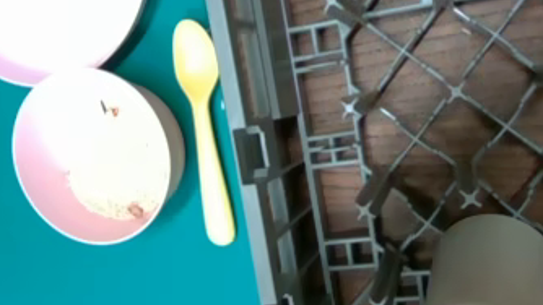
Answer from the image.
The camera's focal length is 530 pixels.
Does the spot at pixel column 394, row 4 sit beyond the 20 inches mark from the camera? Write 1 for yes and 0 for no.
0
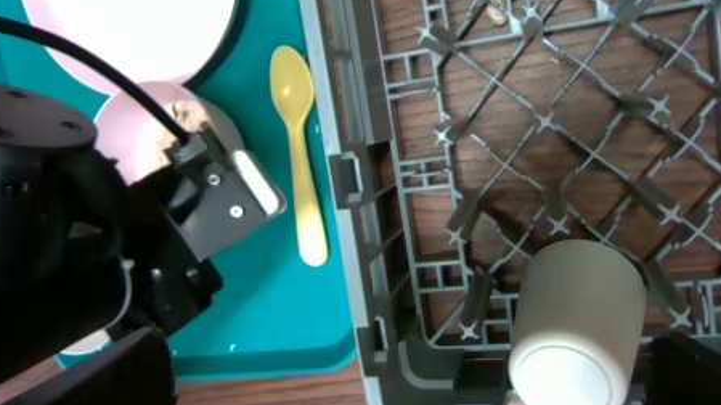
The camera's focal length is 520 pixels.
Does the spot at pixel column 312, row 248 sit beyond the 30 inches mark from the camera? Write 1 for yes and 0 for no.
0
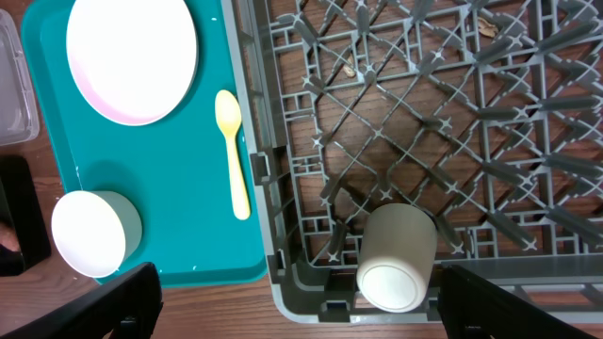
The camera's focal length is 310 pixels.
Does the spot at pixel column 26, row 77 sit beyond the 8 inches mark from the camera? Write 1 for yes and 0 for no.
1
